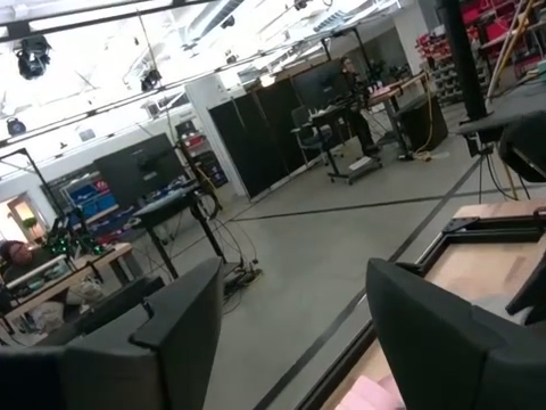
distance from camera to pixel (197,136) in m?
The depth is 5.58 m.

distance from camera to pixel (466,230) in m?
The depth is 0.81 m.

distance from camera to pixel (341,106) in m?
The depth is 4.48 m.

distance from camera to pixel (100,19) in m?
The depth is 2.59 m.

distance from camera to pixel (302,257) in m?
The depth is 3.33 m.

distance from camera to pixel (123,180) in m?
The depth is 3.00 m.

In three-dimensional space, how far apart are pixel (123,180) and pixel (466,230) in m?
Somewhere around 2.76 m.

How much distance lies between pixel (100,19) and pixel (302,257), point to point in m?
Close to 2.45 m.

